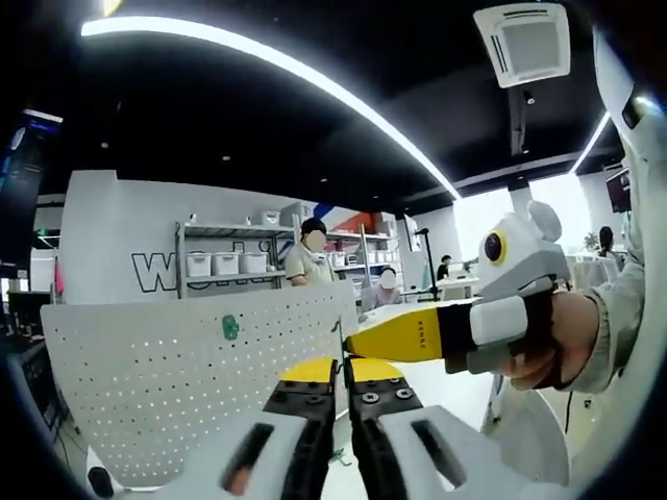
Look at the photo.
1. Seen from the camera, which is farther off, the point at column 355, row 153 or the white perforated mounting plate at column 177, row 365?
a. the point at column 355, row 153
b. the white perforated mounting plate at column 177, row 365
a
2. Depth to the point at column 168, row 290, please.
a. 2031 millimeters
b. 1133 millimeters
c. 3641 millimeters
a
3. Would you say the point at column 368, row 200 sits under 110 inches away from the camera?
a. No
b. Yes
a
